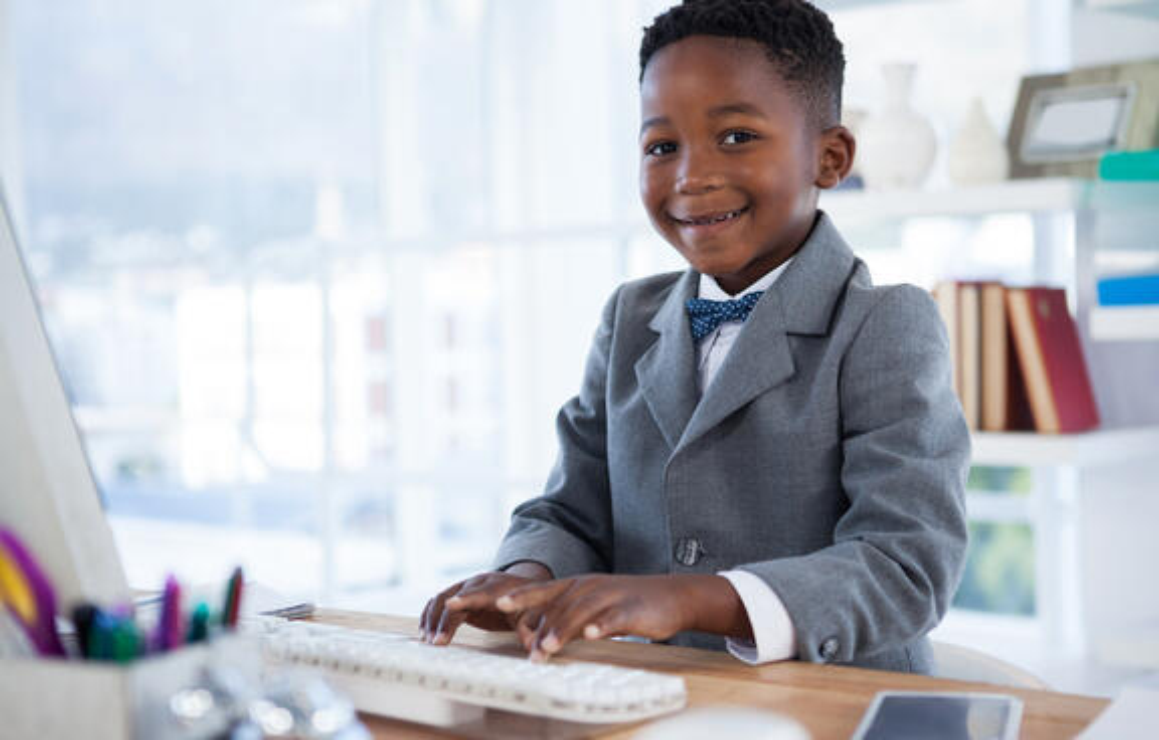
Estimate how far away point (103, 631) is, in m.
0.58
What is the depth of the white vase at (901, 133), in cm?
230.1
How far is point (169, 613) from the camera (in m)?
0.58
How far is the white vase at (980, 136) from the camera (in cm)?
218.0
